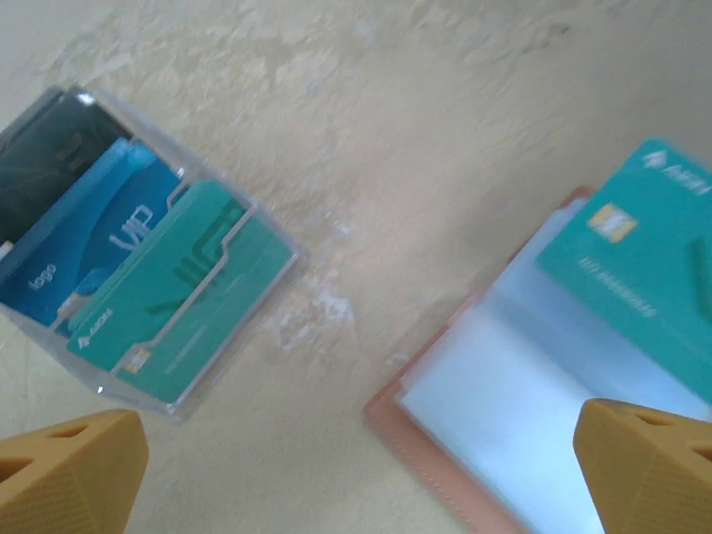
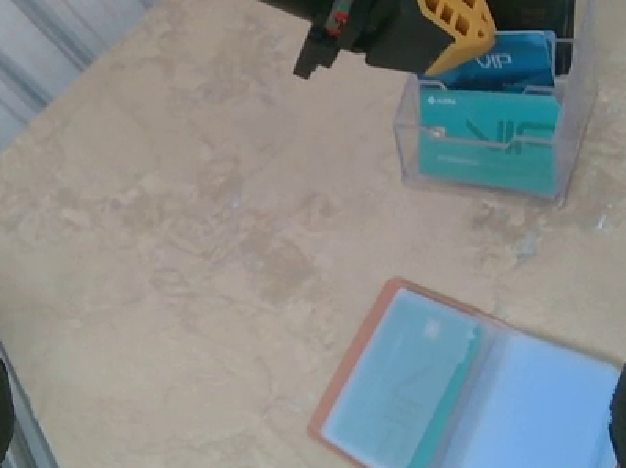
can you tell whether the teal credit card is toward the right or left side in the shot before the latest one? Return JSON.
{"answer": "left"}
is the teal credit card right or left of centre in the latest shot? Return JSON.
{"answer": "right"}
